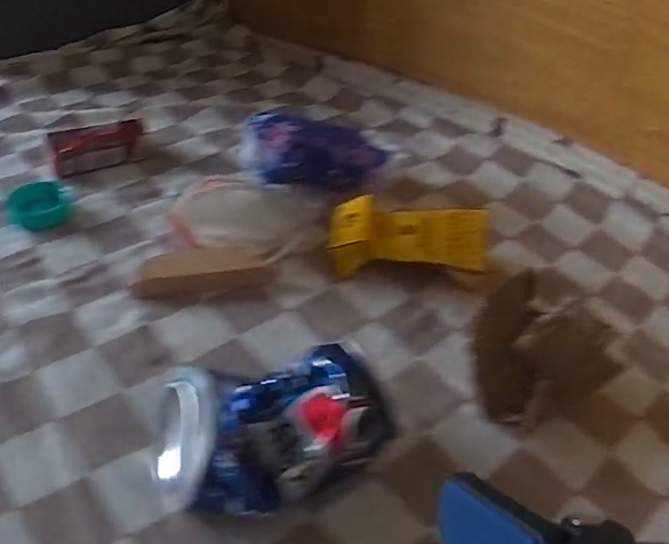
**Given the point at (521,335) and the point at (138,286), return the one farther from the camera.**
The point at (138,286)

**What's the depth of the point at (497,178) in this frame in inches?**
22.5 in

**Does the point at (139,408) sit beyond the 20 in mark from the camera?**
No

